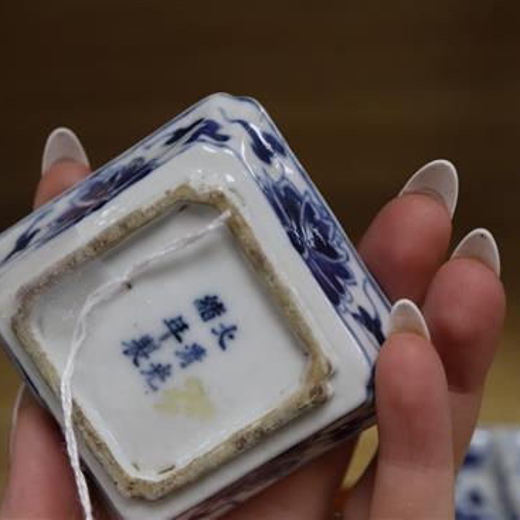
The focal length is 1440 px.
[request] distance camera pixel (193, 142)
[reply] About 0.272 m.
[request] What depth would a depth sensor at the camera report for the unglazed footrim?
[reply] About 0.268 m.
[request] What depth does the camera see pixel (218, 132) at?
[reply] About 0.274 m.
